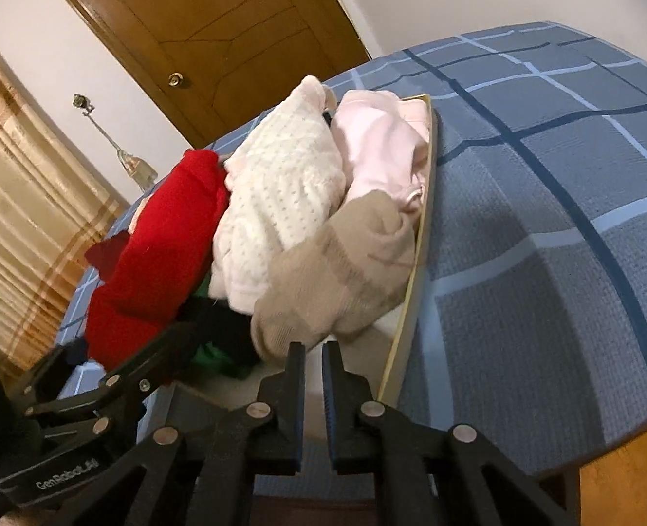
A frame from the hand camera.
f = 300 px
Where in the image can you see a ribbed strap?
I can't find the ribbed strap in this picture.

